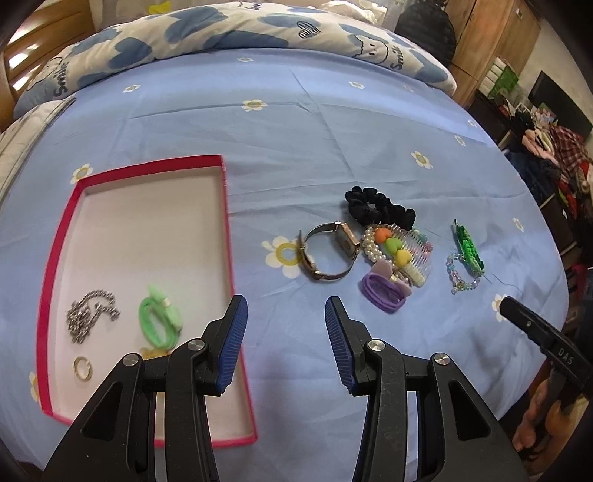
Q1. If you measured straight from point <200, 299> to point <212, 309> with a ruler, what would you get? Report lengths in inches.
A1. Straight line: 0.6 inches.

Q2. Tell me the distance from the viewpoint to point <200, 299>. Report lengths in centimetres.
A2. 18.7 centimetres.

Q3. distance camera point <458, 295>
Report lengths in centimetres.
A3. Its depth is about 22.5 centimetres.

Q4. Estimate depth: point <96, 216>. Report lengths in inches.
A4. Approximately 8.2 inches.

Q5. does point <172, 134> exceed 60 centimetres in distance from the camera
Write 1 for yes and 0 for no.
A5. 0

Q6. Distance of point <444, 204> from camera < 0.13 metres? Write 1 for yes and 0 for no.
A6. 0

